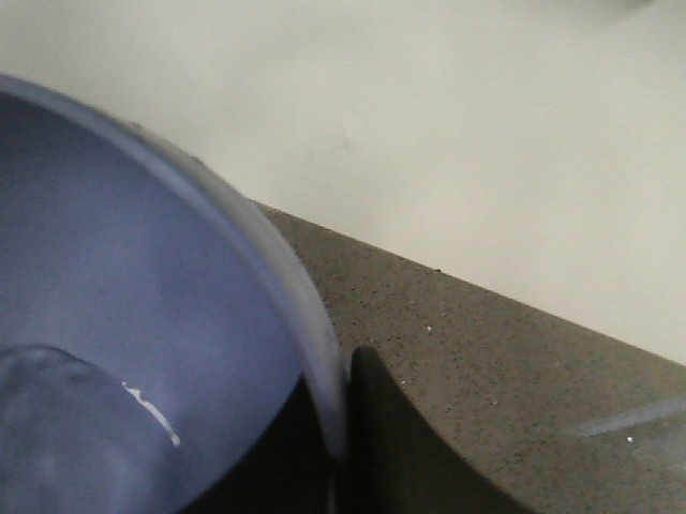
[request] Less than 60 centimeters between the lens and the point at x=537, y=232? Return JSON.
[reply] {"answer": true}
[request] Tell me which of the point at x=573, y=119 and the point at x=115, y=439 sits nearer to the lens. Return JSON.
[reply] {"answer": "point at x=115, y=439"}
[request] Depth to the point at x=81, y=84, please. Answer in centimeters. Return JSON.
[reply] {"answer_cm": 36.4}
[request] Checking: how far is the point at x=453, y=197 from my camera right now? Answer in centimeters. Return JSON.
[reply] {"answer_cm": 41.4}
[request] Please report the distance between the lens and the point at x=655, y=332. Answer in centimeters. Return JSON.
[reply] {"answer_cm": 55.1}
